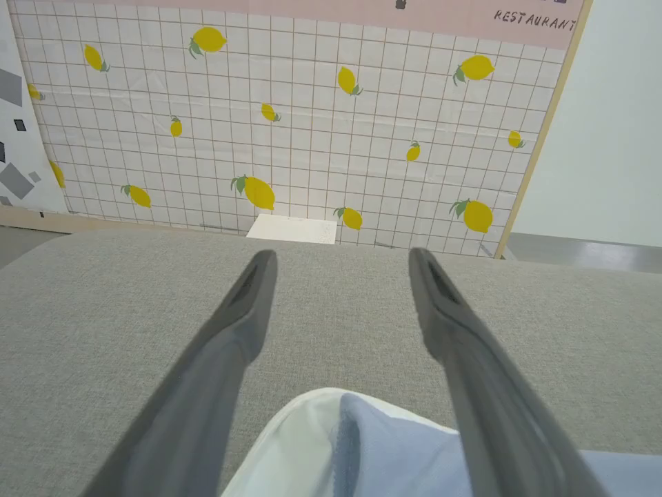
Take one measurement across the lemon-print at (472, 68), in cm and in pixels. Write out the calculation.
True size ≈ 8.0 cm
Edges: (455, 72), (492, 64)
Size in the image = √((492 − 455)² + (72 − 64)²) = 38 px
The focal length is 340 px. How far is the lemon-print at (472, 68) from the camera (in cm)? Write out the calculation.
Depth = focal length × true size ÷ size in the image = 340 × 8.0 ÷ 38 = 71.6 cm
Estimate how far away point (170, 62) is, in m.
0.771
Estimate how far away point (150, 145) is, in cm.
87.7
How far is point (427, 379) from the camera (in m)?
0.242
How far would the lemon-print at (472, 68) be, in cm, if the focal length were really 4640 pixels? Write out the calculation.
Depth = focal length × true size ÷ size in the image = 4640 × 8.0 ÷ 38 = 976.8 cm
